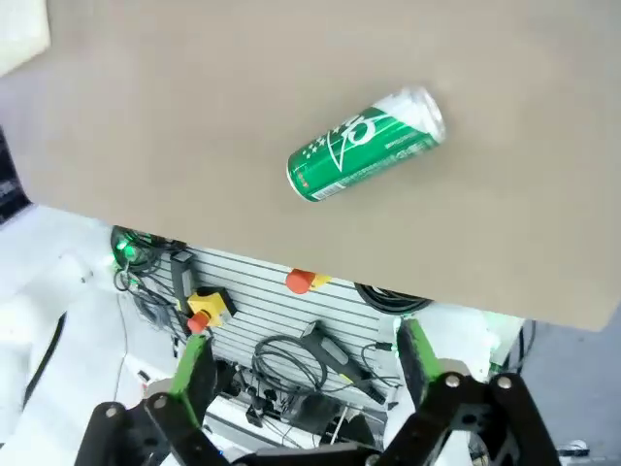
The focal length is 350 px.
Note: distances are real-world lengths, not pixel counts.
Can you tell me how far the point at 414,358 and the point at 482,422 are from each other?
0.125 feet

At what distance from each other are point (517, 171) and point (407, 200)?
0.375 feet

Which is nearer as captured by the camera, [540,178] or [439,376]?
[439,376]

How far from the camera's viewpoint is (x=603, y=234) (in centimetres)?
23.5

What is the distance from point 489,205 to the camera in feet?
0.958

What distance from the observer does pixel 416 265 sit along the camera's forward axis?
370 millimetres

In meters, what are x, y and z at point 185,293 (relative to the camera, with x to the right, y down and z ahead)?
(-0.215, 0.095, 0.619)

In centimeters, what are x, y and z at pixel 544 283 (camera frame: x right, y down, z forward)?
(24.2, 4.2, 29.2)

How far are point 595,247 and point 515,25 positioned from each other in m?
0.208

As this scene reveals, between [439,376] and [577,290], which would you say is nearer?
[439,376]

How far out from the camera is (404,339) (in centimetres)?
14.4

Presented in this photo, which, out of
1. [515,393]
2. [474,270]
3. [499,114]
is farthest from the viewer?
[474,270]

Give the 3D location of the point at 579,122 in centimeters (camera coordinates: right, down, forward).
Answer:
(22.5, -9.7, 20.9)

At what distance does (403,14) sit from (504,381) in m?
0.280

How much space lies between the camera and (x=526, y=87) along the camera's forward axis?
8.77 inches

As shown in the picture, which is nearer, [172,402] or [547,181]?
[172,402]

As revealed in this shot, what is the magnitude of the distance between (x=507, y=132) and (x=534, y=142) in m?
0.025

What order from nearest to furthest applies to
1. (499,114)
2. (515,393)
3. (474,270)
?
(515,393) → (499,114) → (474,270)

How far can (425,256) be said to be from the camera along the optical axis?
358 millimetres

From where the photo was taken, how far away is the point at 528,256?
0.291 m

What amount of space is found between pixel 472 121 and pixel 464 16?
91 millimetres

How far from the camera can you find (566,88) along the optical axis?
203mm

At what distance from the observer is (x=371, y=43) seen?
0.275m
